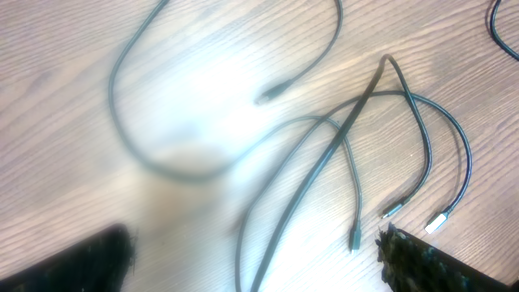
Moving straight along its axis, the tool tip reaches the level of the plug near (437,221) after 0.185 meters.
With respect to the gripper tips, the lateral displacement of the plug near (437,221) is 0.224 meters to the right.
